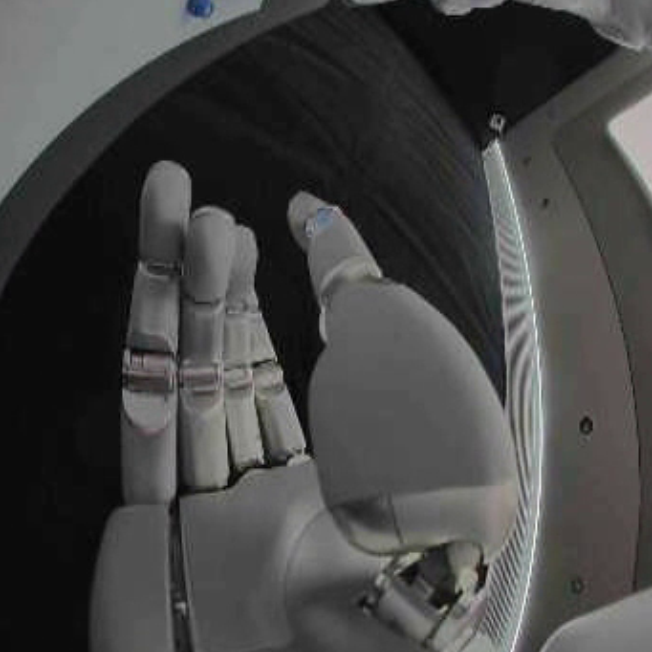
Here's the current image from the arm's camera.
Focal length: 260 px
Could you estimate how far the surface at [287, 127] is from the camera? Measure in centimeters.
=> ~75.8 cm
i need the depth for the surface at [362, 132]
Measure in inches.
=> ~39.5 in
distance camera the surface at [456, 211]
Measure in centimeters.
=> ~141.3 cm
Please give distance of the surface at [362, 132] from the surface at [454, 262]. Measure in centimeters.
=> ~70.5 cm
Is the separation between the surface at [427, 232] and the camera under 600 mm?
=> no
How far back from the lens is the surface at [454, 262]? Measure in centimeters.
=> ~124.9 cm
